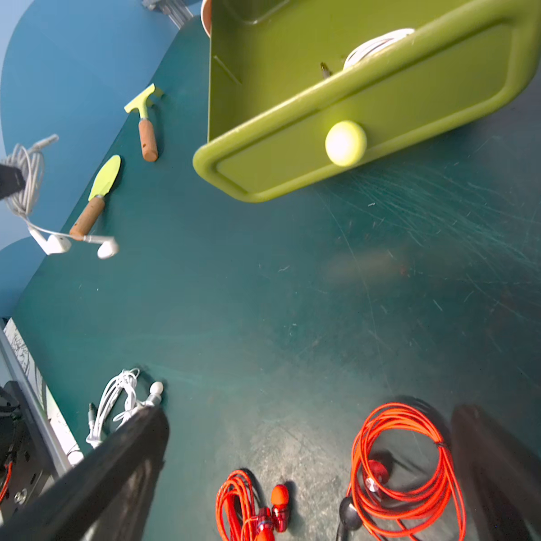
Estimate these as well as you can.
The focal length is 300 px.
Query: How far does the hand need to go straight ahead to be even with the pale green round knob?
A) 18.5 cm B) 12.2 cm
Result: B
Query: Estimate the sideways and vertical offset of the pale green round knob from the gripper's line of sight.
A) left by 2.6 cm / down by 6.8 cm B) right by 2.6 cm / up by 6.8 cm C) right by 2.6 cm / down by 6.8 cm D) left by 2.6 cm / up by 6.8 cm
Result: B
